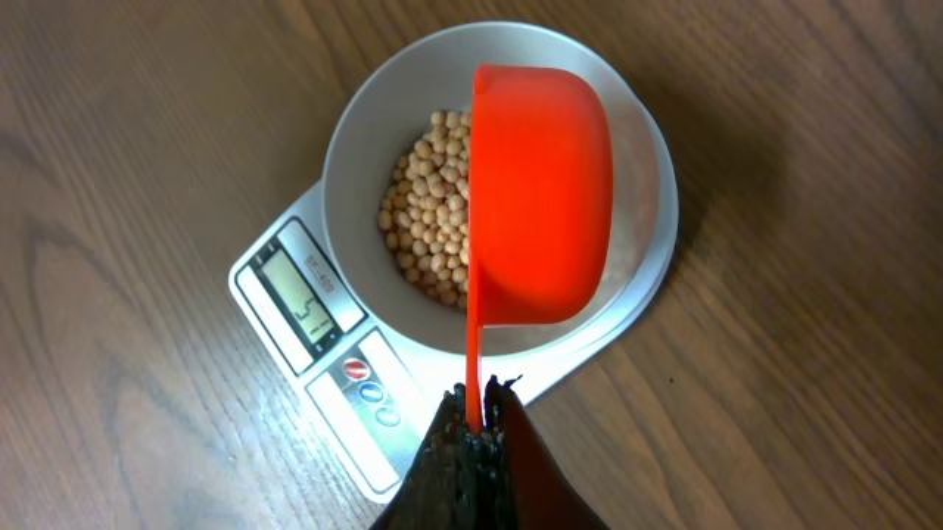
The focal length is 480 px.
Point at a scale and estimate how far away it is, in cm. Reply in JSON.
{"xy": [369, 380], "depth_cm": 23.9}
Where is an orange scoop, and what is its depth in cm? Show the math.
Pixel: (541, 147)
Edge pixels: (471, 249), (606, 251)
Size in pixels = √((606 − 471)² + (251 − 249)²) = 135 px
Actual size ≈ 3.0 cm
Depth = focal length × actual size / size in pixels = 480 × 3.0 / 135 = 10.7 cm
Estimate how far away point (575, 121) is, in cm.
10.3
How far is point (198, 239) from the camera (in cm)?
28.5
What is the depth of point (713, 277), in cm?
22.5
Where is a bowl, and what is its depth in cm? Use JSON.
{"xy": [420, 83], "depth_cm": 18.3}
